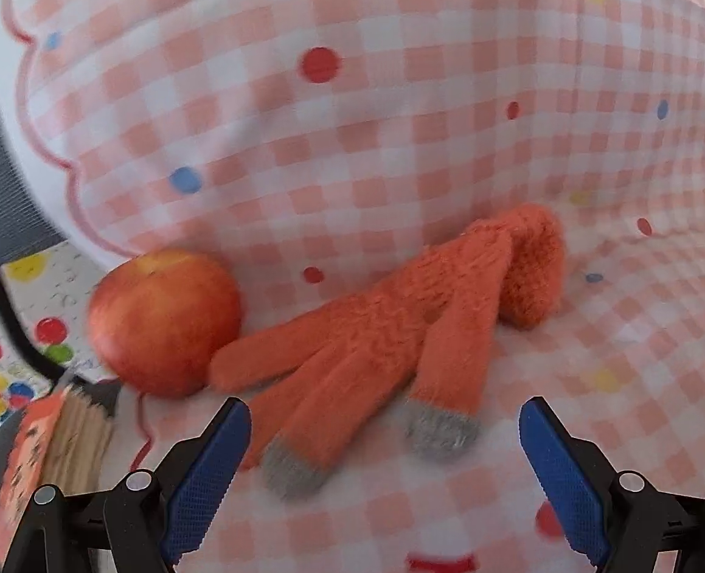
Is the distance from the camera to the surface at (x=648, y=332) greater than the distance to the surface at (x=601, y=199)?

no

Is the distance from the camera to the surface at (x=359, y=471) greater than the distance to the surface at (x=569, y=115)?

no

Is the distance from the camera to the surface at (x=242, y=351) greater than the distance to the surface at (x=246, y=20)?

yes

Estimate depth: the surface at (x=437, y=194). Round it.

Close to 18 cm.

